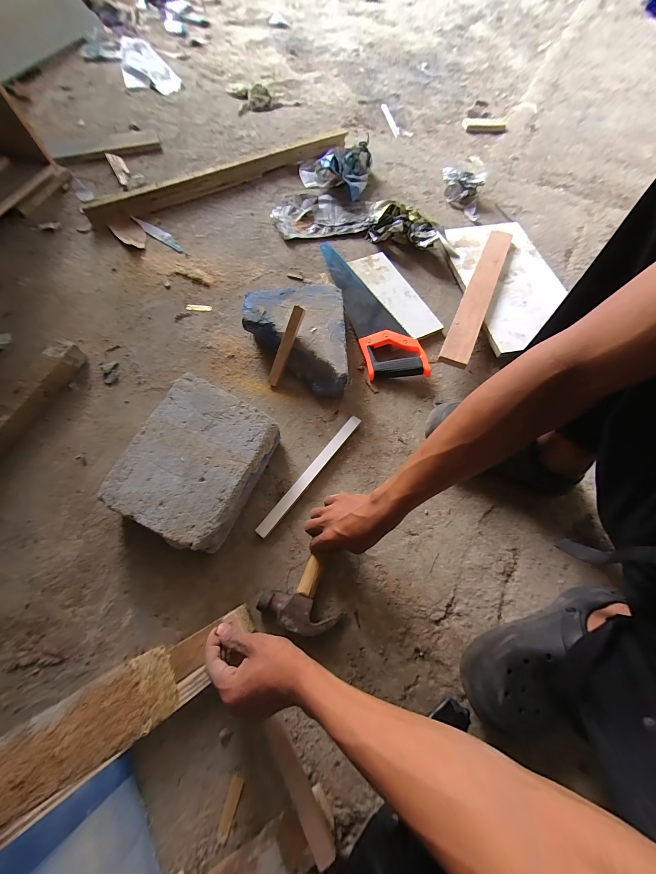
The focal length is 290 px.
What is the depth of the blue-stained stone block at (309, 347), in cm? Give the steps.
Endpoints: (321, 284), (321, 398)
True size ~ 23.5 cm
Apparent size = 398 - 284 = 114 px
Distance from the camera = focal length * true size / apparent size = 290 * 23.5 / 114 = 59.8 cm
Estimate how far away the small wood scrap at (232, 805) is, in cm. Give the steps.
Endpoints: (239, 775), (219, 844)
True size ~ 9.1 cm
Apparent size = sqrt((239 - 219)**2 + (844 - 775)**2) = 72 px
Distance from the camera = focal length * true size / apparent size = 290 * 9.1 / 72 = 36.7 cm
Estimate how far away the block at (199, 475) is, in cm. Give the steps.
Endpoints: (233, 395), (151, 531)
True size ~ 27.3 cm
Apparent size = sqrt((233 - 151)**2 + (531 - 395)**2) = 159 px
Distance from the camera = focal length * true size / apparent size = 290 * 27.3 / 159 = 49.8 cm
